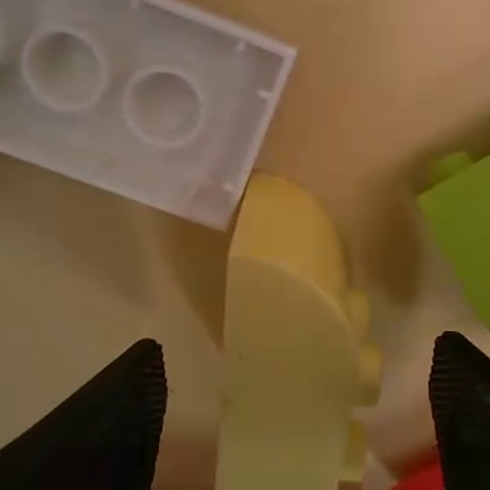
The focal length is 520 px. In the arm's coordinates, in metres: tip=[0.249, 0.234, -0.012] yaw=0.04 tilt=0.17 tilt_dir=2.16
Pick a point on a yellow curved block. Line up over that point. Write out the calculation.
Yellow curved block: at (288, 383)
Where the gripper would land: (300, 364)
Offset right in the image ~ -0.001 m
Offset up in the image ~ 0.010 m (measured parallel to the ground, though from here the point appears below the landing spot)
Image right, in the arm's axes = (cos(yaw), sin(yaw)) = (cos(0.04), sin(0.04)) = (0.999, 0.040)
Image up, in the arm's axes = (-sin(yaw), cos(yaw)) = (-0.040, 0.999)
Move = offset right * image right + offset up * image up = -0.001 * (0.999, 0.040) + 0.010 * (-0.040, 0.999) = (-0.001, 0.010) m
New position = tip + move = (0.249, 0.234) + (-0.001, 0.010) = (0.248, 0.244) m
Length of the move = sqrt((-0.001)**2 + 0.010**2) = 0.010 m
Lined up before the move (within 0.02 m)? 0.010 < 0.02, so yes
